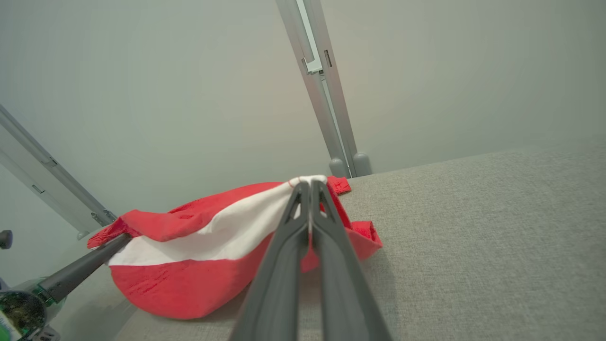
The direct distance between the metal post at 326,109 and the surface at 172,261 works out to 0.448m.
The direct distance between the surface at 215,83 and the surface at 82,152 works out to 0.615m.
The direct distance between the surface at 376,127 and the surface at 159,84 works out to 0.552m.
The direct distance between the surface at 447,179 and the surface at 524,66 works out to 0.355m.
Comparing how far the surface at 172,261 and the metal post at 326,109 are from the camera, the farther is the metal post at 326,109.
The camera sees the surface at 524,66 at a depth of 0.427m.
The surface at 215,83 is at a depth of 0.560m.
